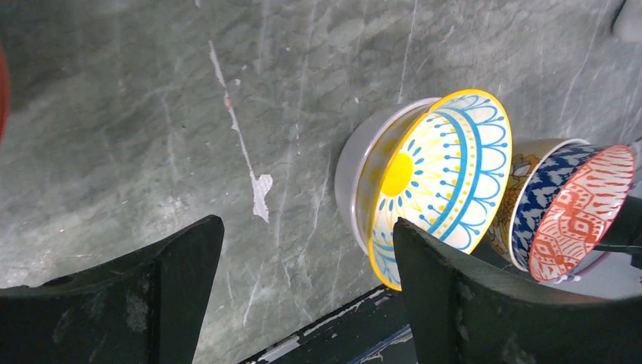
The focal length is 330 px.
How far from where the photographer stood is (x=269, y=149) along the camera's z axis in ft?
0.683

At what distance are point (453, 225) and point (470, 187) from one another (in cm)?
2.9

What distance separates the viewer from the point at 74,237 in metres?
0.174

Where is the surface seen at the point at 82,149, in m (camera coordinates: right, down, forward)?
(-0.120, -0.018, 0.164)

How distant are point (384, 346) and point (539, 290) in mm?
275

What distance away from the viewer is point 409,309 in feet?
0.393

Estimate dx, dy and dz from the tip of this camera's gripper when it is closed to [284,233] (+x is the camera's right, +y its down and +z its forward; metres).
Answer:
(-0.019, 0.018, 0.082)

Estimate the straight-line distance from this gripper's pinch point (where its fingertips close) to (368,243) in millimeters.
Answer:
37

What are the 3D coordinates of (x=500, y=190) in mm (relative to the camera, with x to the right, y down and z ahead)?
(123, 5, 222)

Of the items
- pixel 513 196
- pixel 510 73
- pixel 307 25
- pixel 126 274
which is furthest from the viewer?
pixel 510 73

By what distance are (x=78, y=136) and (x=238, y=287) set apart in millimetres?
133

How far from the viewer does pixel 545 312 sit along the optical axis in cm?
4.9

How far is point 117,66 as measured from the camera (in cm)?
16.0

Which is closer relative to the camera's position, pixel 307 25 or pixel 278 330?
pixel 307 25

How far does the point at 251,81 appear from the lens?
191 mm

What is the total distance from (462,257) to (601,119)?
40.9 cm

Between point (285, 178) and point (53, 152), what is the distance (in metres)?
0.124

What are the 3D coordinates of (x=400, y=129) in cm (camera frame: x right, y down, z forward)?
(4.1, -2.8, 16.6)

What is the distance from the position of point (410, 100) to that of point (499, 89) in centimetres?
9.9

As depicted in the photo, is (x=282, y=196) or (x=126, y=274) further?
(x=282, y=196)

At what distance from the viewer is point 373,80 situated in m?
0.227

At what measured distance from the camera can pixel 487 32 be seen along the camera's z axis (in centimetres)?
26.0

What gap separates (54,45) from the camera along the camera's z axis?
0.485 feet

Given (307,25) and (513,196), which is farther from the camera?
(513,196)

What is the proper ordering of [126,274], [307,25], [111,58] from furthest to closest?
[307,25]
[111,58]
[126,274]

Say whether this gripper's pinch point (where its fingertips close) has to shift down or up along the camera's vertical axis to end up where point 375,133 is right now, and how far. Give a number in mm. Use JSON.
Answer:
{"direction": "up", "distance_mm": 45}

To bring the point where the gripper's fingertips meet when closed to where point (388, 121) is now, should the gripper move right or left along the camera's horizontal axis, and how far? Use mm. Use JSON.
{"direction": "right", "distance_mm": 43}
